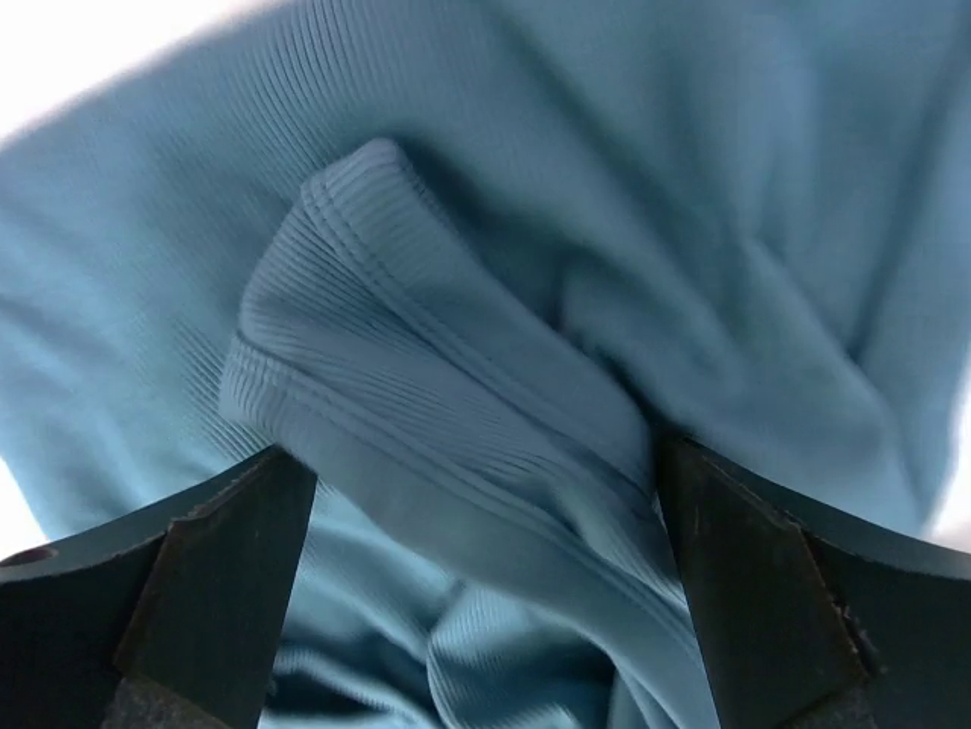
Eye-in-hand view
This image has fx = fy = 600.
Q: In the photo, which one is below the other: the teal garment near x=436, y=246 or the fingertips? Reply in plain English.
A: In the photo, the fingertips are below the teal garment near x=436, y=246.
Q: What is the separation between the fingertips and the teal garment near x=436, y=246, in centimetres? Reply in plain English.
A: 5.7 cm in a straight line.
